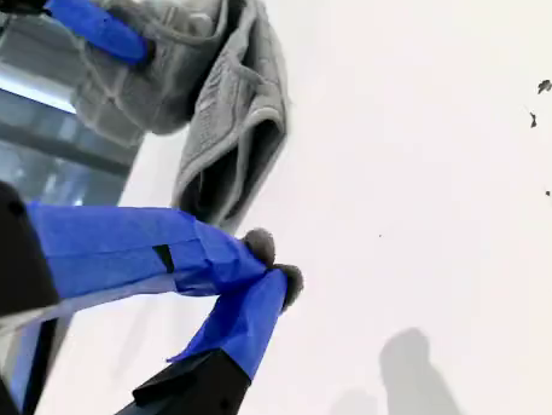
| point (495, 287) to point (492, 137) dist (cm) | 4 |
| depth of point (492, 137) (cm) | 14 |
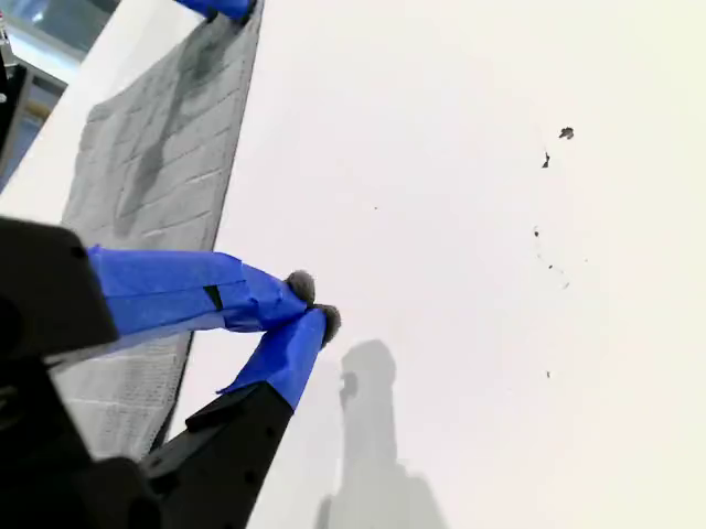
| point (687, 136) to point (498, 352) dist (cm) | 6 |
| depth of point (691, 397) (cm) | 9 |
